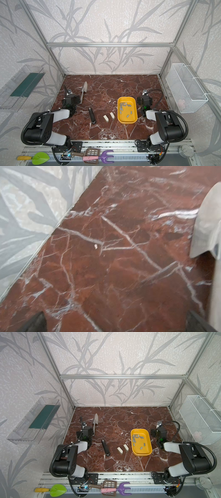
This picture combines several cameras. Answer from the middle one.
How far is the metal trowel located at 220,243 in front of your fingers, counting only the gripper's forward direction?

0.084 m.

In the wrist camera image, what side-to-side and up-down translation aligns the tool tip with the metal trowel located at 220,243?

Right 0.126 m, up 0.007 m.

